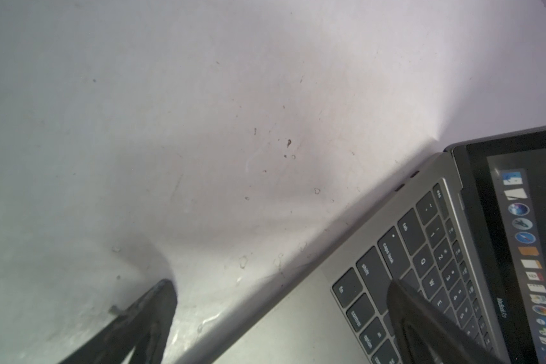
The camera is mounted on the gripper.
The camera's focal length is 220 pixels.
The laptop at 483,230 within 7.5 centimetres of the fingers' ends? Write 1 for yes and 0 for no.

0

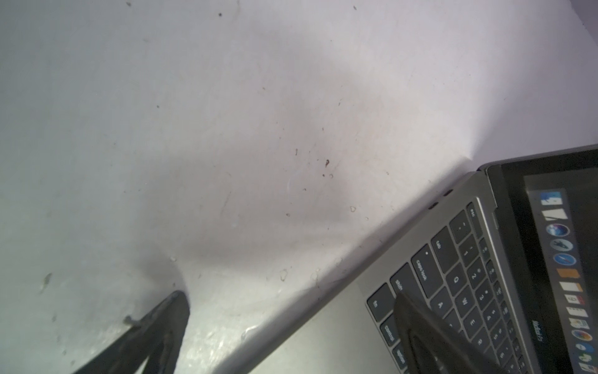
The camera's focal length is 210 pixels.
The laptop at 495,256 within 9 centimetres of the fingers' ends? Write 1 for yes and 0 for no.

0

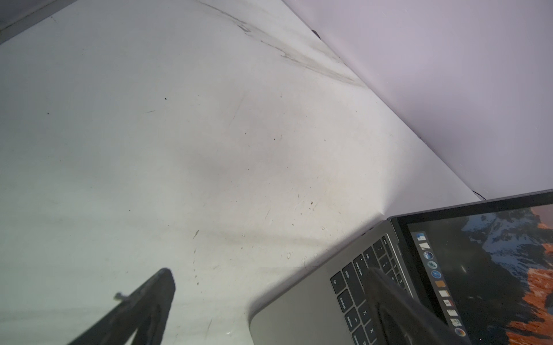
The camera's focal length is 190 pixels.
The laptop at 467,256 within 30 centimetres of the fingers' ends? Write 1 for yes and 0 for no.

1

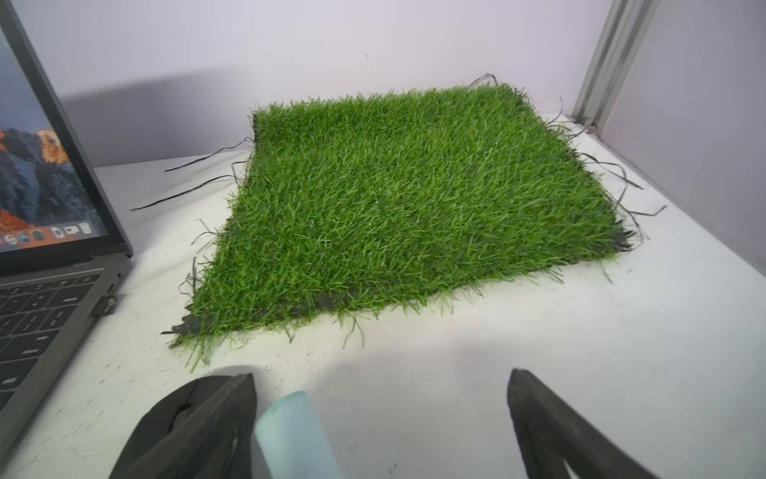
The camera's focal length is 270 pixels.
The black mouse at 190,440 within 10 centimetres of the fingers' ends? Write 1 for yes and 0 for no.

1

